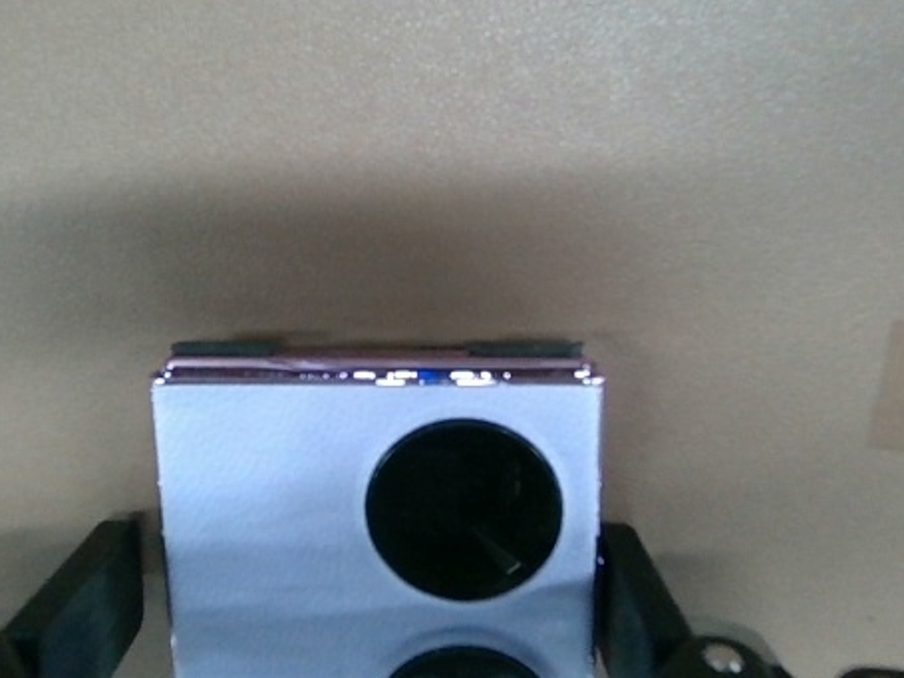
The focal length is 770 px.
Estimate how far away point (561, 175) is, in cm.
13.3
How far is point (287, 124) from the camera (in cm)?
13.3
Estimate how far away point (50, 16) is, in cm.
13.2
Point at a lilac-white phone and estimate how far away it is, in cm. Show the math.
Pixel: (382, 547)
Endpoints: (163, 538), (597, 538)
Size in the image = 597 - 163 = 434 px
True size ≈ 7.3 cm
Depth = focal length × true size / size in the image = 770 × 7.3 / 434 = 13.0 cm
